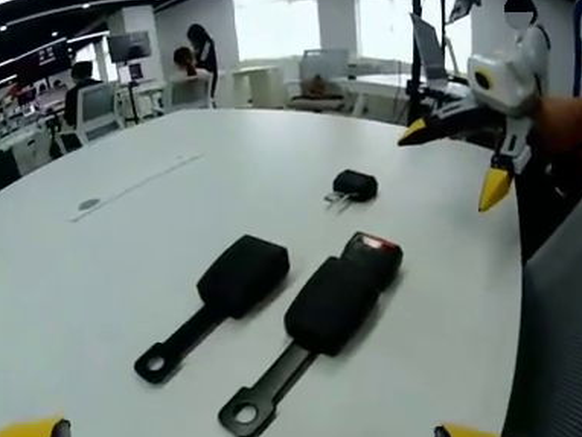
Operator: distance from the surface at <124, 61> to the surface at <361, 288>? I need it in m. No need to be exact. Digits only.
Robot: 3.38
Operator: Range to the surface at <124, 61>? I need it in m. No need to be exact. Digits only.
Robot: 2.66
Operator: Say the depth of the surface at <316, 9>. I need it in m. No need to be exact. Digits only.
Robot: 3.86
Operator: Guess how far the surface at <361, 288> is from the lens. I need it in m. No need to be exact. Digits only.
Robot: 0.23
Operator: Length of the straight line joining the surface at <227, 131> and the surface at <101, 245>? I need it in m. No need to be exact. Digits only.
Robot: 0.48
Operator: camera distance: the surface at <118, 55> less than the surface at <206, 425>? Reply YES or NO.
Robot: NO
